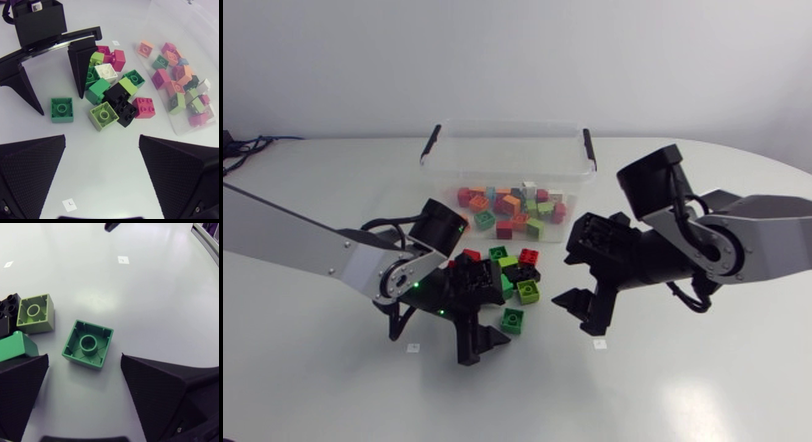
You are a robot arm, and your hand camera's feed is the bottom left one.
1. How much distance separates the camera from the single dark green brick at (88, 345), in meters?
0.115 meters.
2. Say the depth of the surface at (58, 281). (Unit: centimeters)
15.6 centimeters.
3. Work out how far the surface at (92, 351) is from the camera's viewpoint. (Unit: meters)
0.101 meters.
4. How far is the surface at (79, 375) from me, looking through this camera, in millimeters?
114 millimeters.
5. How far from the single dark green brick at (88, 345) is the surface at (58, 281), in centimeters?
9.7 centimeters.
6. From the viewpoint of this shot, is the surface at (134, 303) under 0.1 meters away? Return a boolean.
False
